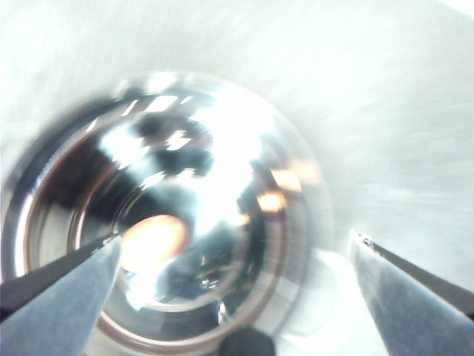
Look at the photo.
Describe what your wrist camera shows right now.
The view is blurry and overexposed, looking down at a shiny, round metal container on a pale surface. A small, rounded, pale orange object is inside the container. Your two gripper fingers reach in from the lower left and lower right, and a dark knob or handle shows at the bottom edge.

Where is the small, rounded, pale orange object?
Inside the shiny metal container

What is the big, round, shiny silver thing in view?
A metal pot or bowl

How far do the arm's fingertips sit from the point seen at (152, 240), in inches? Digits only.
9.2

